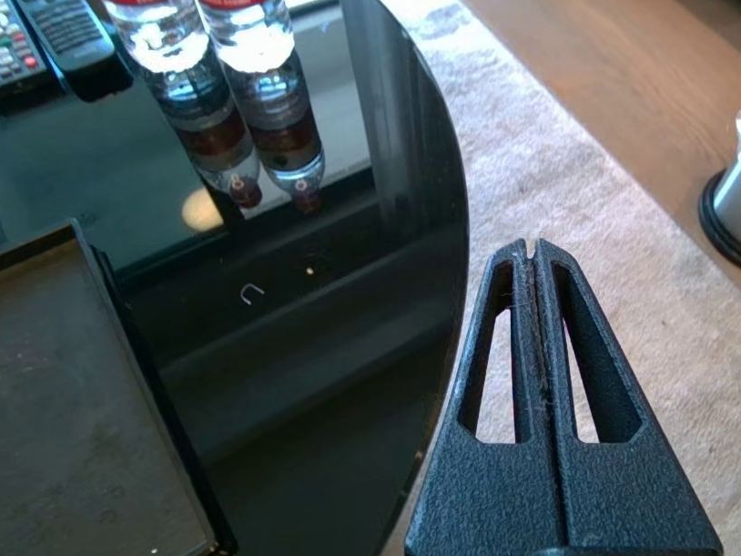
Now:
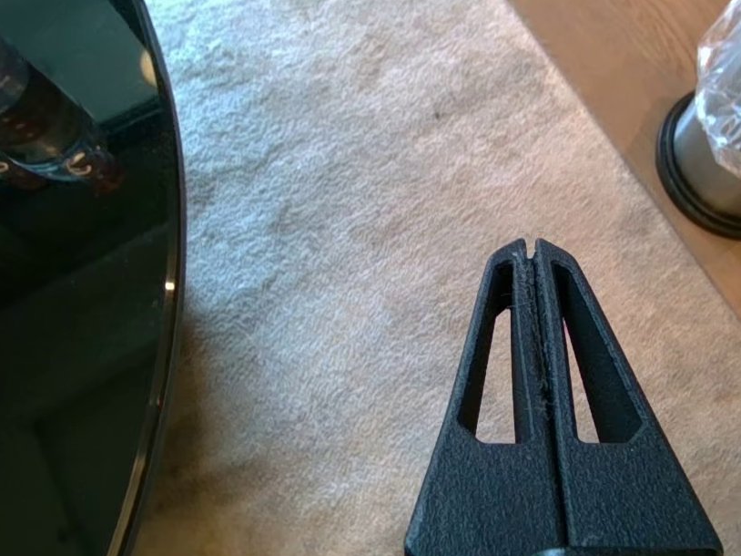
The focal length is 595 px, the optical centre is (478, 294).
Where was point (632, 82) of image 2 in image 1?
[671, 166]
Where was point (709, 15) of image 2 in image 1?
[725, 117]
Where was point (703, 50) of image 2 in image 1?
[740, 121]
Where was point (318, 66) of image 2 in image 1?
hidden
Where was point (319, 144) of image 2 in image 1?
hidden
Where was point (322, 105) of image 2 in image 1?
hidden
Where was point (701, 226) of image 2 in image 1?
out of view
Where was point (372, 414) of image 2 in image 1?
[489, 420]
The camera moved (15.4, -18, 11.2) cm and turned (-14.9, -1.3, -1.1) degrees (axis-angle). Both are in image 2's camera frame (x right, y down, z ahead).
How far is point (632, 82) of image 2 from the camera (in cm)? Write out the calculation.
Match in image 1: (671, 166)
Lens distortion: small
Without the rotation = (671, 166) rotated by (14.9, 1.3, 1.1) degrees = (710, -7)
Parallax in y = -7 - 82 = -89 px
Pixels from centre = -7 - 294 = -301 px
Depth = (focal length · move down - pixels from centre · move ahead) / parallax = (595 · (-18) - (-301) · 11.2) / (-89) = (-10710 - (-3371.2)) / (-89) = -7338.8 / (-89) = 82.5 cm
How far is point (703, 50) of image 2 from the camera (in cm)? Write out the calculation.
Match in image 1: (740, 121)
Lens distortion: small
Without the rotation = (740, 121) rotated by (14.9, 1.3, 1.1) degrees = (795, -62)
Parallax in y = -62 - 50 = -112 px
Pixels from centre = -62 - 294 = -356 px
Depth = (focal length · move down - pixels from centre · move ahead) / parallax = (595 · (-18) - (-356) · 11.2) / (-112) = (-10710 - (-3987.2)) / (-112) = -6722.8 / (-112) = 60.0 cm
